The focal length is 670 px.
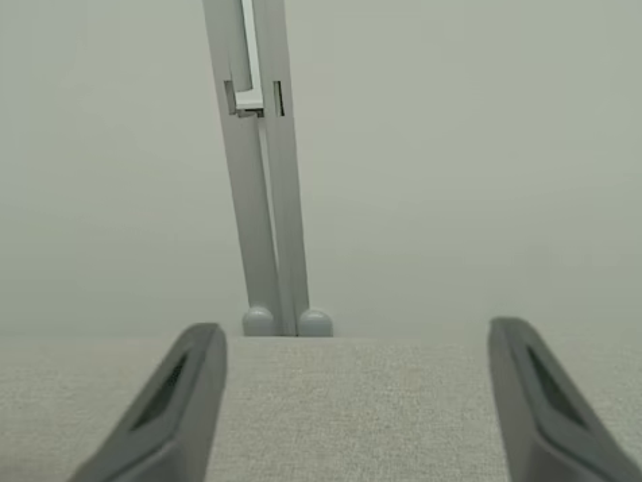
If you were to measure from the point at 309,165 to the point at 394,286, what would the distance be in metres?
0.166

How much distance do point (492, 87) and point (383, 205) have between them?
162 mm

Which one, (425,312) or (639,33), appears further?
(425,312)

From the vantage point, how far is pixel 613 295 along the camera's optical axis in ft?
2.331

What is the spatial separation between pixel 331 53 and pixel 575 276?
0.347 m

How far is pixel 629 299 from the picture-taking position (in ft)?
2.325

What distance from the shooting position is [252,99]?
700 millimetres

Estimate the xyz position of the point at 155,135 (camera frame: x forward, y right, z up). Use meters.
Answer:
(0.736, -0.178, 0.113)

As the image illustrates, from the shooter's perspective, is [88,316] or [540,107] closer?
[540,107]

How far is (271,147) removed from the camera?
2.342 ft

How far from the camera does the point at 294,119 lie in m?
0.697

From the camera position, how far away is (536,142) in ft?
2.181

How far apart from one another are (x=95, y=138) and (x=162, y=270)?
16.8 cm

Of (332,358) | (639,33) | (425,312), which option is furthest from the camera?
(425,312)

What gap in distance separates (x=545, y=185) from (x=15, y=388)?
0.518 metres

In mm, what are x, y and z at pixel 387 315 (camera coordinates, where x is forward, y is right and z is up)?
(764, 79, -87)

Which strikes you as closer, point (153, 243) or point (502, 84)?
point (502, 84)

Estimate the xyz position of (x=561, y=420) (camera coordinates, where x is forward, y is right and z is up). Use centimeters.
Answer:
(8.5, 3.2, -2.3)

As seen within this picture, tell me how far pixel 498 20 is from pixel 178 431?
0.621 m

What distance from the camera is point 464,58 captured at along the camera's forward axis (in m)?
0.647

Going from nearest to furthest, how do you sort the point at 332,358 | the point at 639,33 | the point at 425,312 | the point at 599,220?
1. the point at 332,358
2. the point at 639,33
3. the point at 599,220
4. the point at 425,312

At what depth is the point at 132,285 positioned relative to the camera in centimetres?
81.1

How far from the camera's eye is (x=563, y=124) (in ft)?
2.149
